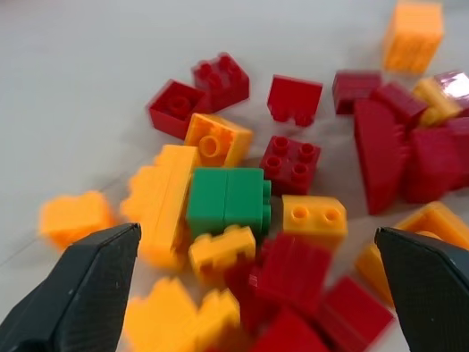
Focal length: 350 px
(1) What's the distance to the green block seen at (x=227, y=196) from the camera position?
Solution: 17cm
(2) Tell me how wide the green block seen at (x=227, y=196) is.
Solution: 4cm
